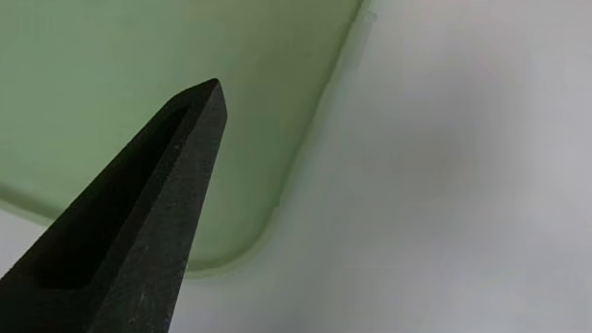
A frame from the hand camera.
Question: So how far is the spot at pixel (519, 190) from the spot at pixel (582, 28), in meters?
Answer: 0.085 m.

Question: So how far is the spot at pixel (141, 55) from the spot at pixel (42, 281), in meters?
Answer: 0.227 m.

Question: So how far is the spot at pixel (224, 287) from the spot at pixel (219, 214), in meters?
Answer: 0.031 m.

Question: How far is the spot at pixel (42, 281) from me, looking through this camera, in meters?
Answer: 0.082 m.

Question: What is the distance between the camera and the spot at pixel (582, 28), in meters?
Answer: 0.274 m.

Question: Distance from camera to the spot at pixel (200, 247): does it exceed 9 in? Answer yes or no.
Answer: Yes.

